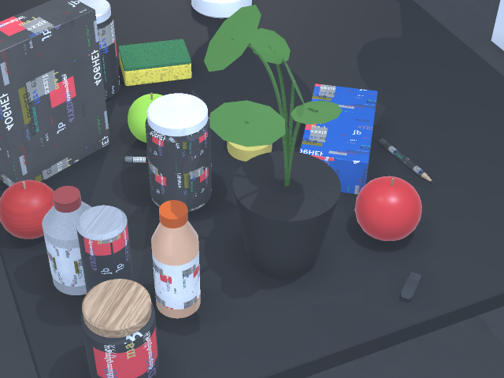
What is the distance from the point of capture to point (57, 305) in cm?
97.3

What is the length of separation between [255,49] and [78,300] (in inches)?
14.09

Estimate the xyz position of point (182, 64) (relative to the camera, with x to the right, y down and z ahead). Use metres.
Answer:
(-0.108, -0.193, 1.311)

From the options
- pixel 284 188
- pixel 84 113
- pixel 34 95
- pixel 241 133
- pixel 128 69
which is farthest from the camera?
pixel 128 69

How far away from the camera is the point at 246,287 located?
999mm

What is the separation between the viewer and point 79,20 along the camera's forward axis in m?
1.05

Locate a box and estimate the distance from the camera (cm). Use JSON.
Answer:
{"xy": [343, 135], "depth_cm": 113.6}

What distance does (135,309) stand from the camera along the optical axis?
0.83 meters

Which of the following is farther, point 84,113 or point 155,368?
point 84,113

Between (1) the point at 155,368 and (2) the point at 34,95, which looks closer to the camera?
(1) the point at 155,368

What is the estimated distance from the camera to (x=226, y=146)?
1.20 m

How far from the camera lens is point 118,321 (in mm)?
822

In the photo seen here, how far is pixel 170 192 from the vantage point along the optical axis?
3.501 feet

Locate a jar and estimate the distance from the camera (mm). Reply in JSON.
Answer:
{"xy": [179, 150], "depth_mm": 1022}

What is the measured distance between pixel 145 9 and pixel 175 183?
549mm

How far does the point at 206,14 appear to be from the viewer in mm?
1477

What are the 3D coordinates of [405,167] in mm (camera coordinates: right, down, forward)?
(212, -30, 1175)

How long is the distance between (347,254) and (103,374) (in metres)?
0.34

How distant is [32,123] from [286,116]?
1.147 ft
